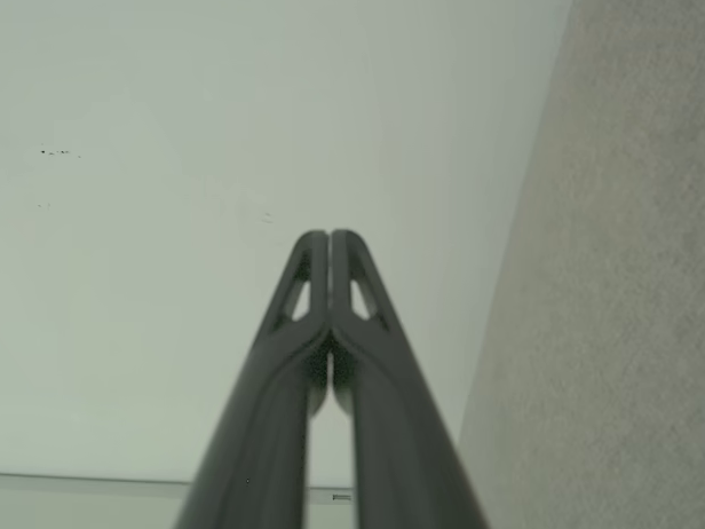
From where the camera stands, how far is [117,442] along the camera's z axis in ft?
3.231

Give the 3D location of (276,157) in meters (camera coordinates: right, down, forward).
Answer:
(-0.088, -0.125, 0.637)

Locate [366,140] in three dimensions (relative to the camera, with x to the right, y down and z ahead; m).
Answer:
(0.016, -0.141, 0.623)

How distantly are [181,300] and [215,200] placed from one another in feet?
0.600

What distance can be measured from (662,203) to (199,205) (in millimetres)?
553

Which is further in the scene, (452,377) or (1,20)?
(452,377)

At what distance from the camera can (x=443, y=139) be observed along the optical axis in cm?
62.2

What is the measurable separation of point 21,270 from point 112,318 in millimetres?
140

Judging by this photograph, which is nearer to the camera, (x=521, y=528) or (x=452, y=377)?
(x=521, y=528)

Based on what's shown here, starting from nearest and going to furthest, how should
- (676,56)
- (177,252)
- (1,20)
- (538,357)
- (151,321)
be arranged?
(676,56) < (538,357) < (1,20) < (177,252) < (151,321)

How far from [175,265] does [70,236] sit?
0.457ft

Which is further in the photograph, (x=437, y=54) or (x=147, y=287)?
(x=147, y=287)

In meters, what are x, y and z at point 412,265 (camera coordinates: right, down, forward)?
(0.079, -0.001, 0.745)

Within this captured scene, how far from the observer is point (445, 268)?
75.0 cm

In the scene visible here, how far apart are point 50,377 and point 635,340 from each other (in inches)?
34.82

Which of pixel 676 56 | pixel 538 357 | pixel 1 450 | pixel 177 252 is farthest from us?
pixel 1 450

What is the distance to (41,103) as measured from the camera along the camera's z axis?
1.937 ft

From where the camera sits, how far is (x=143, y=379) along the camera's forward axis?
2.913 feet

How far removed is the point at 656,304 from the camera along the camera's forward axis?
0.767ft

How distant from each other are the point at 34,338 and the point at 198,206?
1.217ft

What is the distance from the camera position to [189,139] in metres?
0.620

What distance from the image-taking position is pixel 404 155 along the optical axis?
63.6 centimetres

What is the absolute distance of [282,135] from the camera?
0.618m
